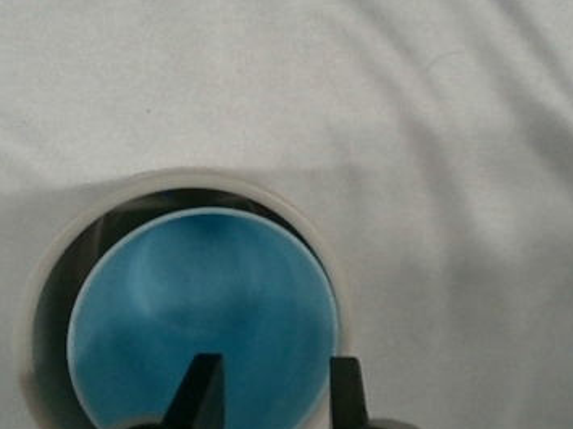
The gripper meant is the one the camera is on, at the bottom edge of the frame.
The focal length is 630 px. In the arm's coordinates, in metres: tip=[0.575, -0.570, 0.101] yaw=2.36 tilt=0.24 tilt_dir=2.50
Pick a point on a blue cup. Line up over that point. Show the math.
Blue cup: pixel (207, 278)
Spot straight below the gripper: (241, 326)
Error right in the image ≈ -0.011 m
Error up in the image ≈ 0.017 m
Image right, in the arm's axes = (cos(yaw), sin(yaw)) = (cos(2.36), sin(2.36)) = (-0.710, 0.704)
Image up, in the arm's axes = (-sin(yaw), cos(yaw)) = (-0.704, -0.710)
Move = error right * image right + error up * image up = -0.011 * (-0.710, 0.704) + 0.017 * (-0.704, -0.710) = (-0.004, -0.020) m
New position = tip + move = (0.575, -0.570) + (-0.004, -0.020) = (0.571, -0.590) m
Distance to move = sqrt((-0.004)^2 + (-0.020)^2) = 0.02040 m
Lined up before the move (within 0.02 m)? 0.02040 >= 0.02, so no
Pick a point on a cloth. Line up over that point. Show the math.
Cloth: pixel (501, 21)
Spot straight below the gripper: (241, 326)
Error right in the image ≈ 0.122 m
Error up in the image ≈ 0.123 m
Image right, in the arm's axes = (cos(yaw), sin(yaw)) = (cos(2.36), sin(2.36)) = (-0.710, 0.704)
Image up, in the arm's axes = (-sin(yaw), cos(yaw)) = (-0.704, -0.710)
Move = error right * image right + error up * image up = 0.122 * (-0.710, 0.704) + 0.123 * (-0.704, -0.710) = (-0.173, -0.001) m
New position = tip + move = (0.575, -0.570) + (-0.173, -0.001) = (0.402, -0.571) m
Distance to move = sqrt((-0.173)^2 + (-0.001)^2) = 0.173 m
Lined up before the move (within 0.02 m)? 0.173 >= 0.02, so no
